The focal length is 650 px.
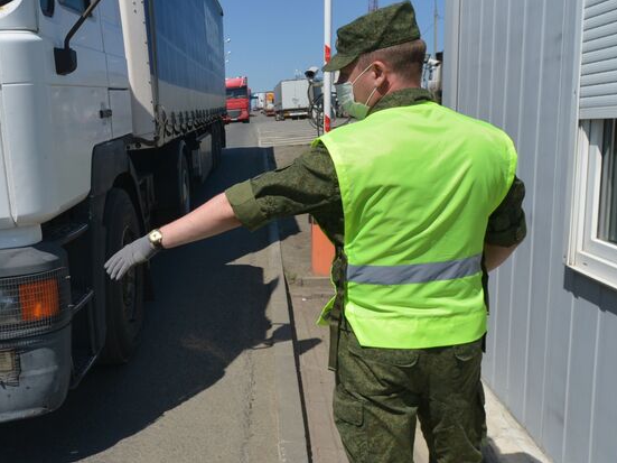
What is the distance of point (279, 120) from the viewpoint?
46538 mm

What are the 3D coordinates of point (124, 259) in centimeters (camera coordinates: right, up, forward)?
(-65, -10, 222)

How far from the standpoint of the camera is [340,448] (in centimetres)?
349

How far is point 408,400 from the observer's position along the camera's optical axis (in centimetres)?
224

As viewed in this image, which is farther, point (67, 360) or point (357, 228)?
point (67, 360)

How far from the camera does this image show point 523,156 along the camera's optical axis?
359cm

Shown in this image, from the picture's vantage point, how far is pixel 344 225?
6.91 ft

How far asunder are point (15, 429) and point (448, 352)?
8.19 feet

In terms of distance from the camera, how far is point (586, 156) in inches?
119

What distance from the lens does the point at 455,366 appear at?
2205 mm

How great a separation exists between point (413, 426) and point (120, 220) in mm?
2235

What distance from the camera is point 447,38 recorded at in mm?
4747

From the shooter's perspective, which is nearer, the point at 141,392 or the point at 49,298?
the point at 49,298

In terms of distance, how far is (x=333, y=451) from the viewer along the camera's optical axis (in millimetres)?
3466

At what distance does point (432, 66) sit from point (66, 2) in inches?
268

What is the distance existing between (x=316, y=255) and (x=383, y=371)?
4.01 m

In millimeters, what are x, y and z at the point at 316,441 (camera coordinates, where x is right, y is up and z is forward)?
(0, -1078, 3558)

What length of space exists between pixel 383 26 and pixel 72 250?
6.13 ft

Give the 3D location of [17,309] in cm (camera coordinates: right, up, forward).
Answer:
(-122, -33, 255)

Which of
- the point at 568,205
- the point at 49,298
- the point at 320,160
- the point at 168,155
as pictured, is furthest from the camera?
the point at 168,155

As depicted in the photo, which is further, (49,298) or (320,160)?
(49,298)

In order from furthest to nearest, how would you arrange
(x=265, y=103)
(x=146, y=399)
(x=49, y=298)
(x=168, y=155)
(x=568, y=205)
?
1. (x=265, y=103)
2. (x=168, y=155)
3. (x=146, y=399)
4. (x=568, y=205)
5. (x=49, y=298)

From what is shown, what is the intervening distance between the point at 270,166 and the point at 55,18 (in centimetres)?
1204
